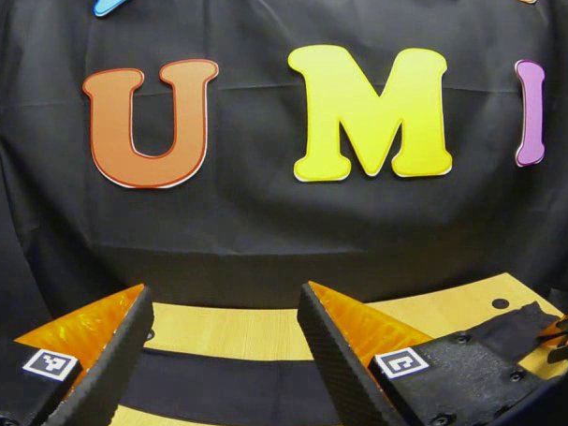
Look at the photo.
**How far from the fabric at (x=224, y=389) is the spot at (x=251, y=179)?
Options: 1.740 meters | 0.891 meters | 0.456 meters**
0.456 meters

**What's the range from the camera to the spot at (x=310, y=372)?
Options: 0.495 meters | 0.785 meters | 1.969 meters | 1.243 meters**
0.495 meters

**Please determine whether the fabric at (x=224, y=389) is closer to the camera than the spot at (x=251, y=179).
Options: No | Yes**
Yes

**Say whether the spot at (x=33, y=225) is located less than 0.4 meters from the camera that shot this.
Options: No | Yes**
No

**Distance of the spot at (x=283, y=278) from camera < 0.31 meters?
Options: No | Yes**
No

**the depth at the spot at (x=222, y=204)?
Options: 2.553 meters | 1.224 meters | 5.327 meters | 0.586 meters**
0.586 meters

